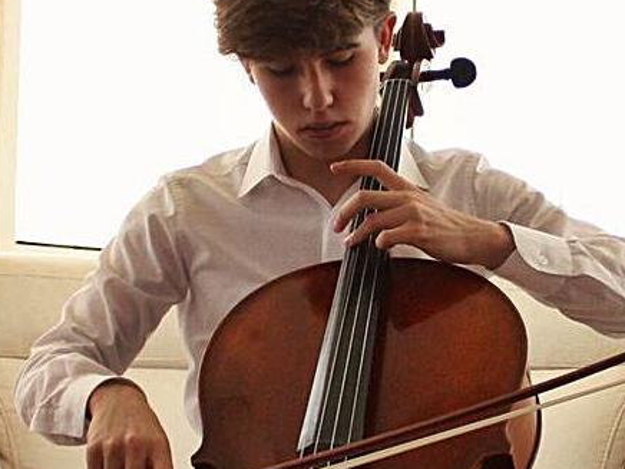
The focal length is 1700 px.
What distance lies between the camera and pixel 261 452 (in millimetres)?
1467

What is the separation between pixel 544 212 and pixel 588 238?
0.11 metres

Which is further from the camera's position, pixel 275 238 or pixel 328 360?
pixel 275 238

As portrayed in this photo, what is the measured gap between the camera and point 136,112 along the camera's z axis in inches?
143

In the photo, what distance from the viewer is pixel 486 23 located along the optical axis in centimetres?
366

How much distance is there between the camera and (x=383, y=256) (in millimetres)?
1545

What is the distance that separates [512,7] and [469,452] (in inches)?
92.2

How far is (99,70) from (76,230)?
340mm

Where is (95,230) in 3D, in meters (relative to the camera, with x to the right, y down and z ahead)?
(-0.46, -0.01, 3.58)

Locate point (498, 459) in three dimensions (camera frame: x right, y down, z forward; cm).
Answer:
(16, 19, 143)

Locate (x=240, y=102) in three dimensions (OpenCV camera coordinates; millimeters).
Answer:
(-157, -287, 3698)

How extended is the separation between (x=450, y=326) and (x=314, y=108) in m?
0.26

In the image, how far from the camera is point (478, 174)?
179 cm

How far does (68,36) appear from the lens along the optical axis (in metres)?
3.57

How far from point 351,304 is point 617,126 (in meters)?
2.11

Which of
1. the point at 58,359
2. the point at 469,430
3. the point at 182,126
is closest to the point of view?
the point at 469,430

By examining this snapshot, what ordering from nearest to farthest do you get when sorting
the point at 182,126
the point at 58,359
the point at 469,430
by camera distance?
the point at 469,430
the point at 58,359
the point at 182,126

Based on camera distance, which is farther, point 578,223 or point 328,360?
point 578,223

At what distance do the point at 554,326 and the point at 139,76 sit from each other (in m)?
1.36

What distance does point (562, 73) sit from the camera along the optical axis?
357cm

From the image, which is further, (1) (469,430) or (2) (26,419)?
(2) (26,419)

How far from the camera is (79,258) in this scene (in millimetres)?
2853

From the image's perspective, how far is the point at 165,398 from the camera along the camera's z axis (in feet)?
8.80
